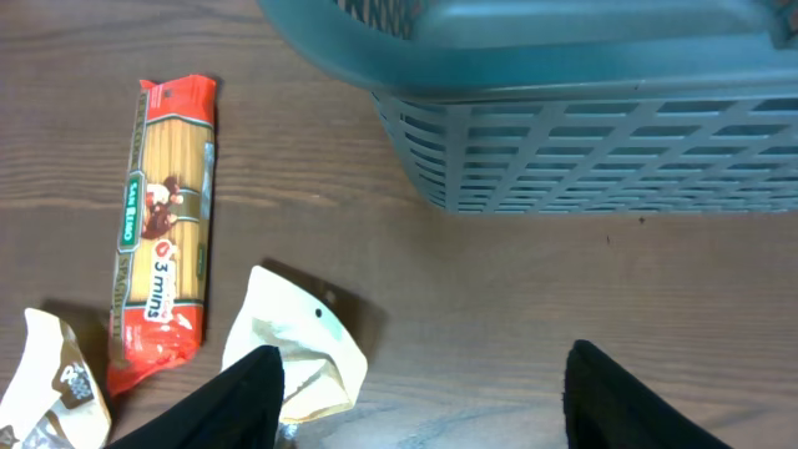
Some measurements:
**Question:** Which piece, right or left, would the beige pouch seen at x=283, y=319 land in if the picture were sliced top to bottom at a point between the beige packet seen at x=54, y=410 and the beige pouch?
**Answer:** right

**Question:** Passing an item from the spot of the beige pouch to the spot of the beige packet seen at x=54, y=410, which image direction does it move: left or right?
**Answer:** left

